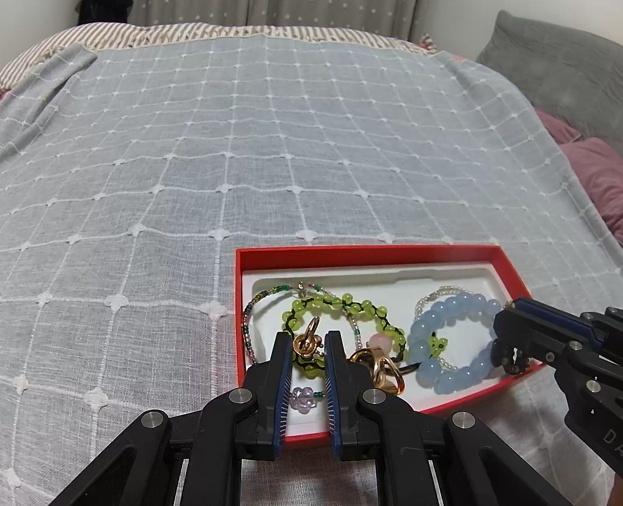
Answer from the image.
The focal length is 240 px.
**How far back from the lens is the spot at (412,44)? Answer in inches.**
27.2 in

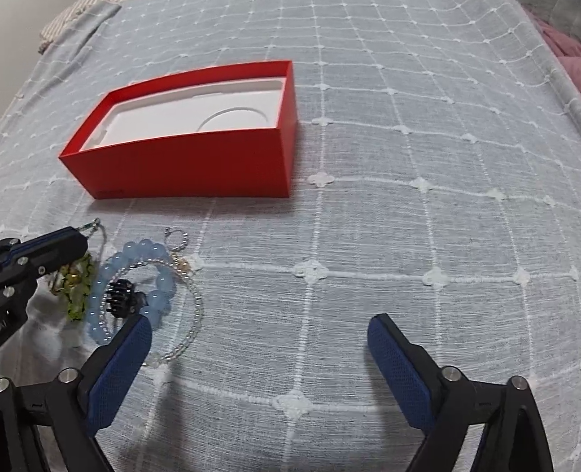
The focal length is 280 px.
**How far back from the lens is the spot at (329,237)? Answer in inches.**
6.7 in

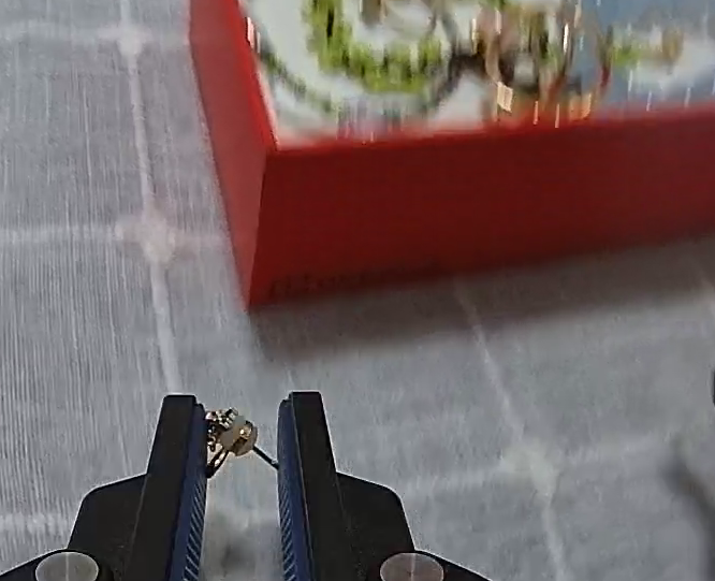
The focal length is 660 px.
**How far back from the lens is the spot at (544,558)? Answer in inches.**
6.2 in

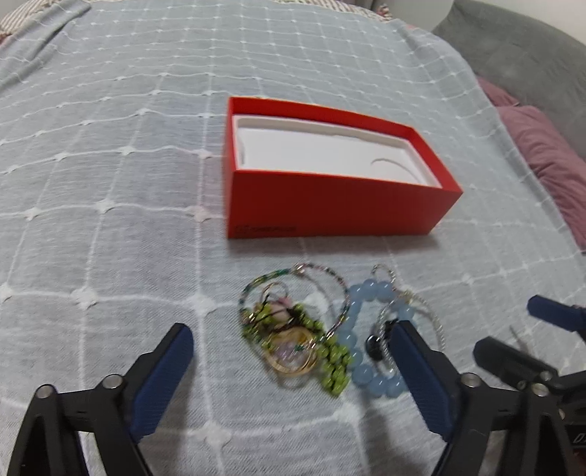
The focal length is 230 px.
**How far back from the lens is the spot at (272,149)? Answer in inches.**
6.8 in

